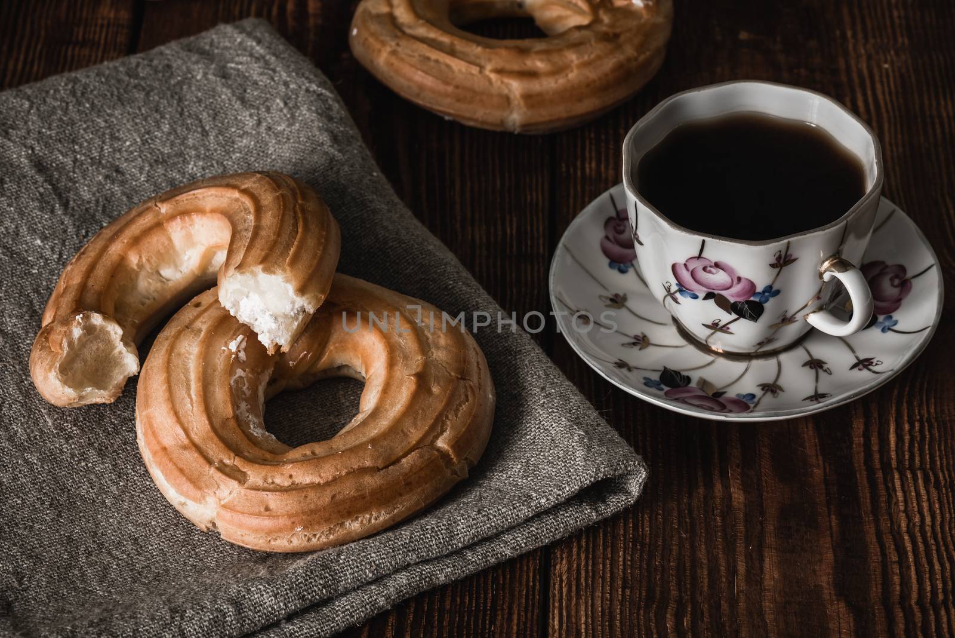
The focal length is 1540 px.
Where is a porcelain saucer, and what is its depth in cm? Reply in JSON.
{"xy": [725, 382], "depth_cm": 53.6}
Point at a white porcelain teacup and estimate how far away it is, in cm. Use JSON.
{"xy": [752, 266], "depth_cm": 50.2}
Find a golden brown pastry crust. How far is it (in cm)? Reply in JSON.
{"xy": [336, 470], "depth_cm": 48.4}
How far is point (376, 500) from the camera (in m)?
0.488
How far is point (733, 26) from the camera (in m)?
0.690
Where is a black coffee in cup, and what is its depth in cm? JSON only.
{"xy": [749, 175], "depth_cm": 52.9}
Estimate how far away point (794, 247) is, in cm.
49.5
